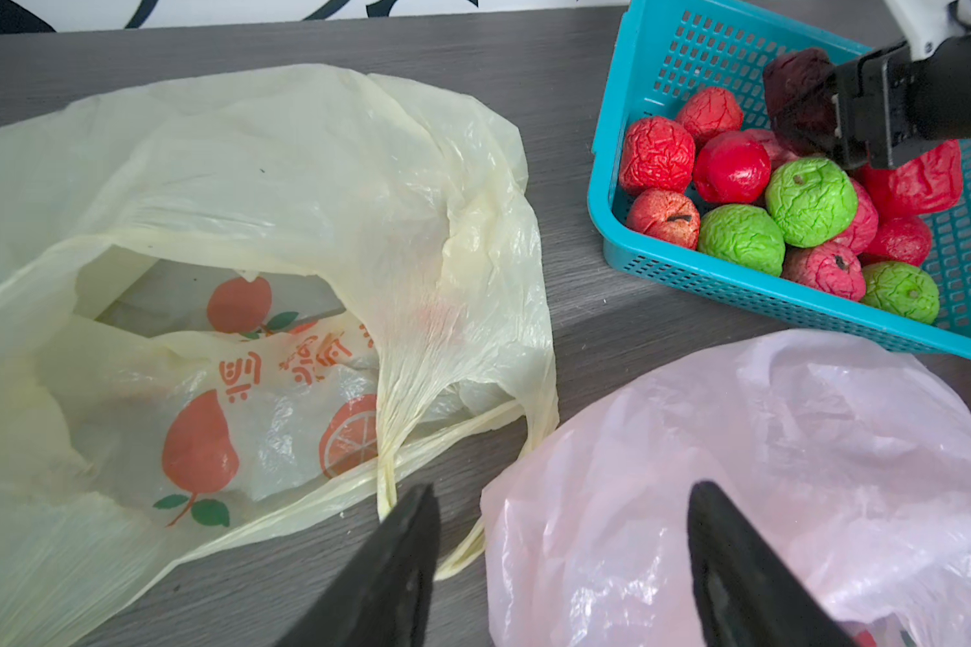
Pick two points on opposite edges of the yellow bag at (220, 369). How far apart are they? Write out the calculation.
Real size ≈ 25.2 cm
Edge pixels: (186, 78), (242, 545)
Apparent size = √((242 − 186)² + (545 − 78)²) = 470 px
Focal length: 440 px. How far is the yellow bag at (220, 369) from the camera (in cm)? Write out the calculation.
Depth = focal length × real size ÷ apparent size = 440 × 25.2 ÷ 470 = 23.6 cm
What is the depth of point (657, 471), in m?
0.221
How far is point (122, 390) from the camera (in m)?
0.264
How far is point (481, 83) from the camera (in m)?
0.448
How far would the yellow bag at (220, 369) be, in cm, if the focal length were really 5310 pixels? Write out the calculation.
Depth = focal length × real size ÷ apparent size = 5310 × 25.2 ÷ 470 = 284.7 cm
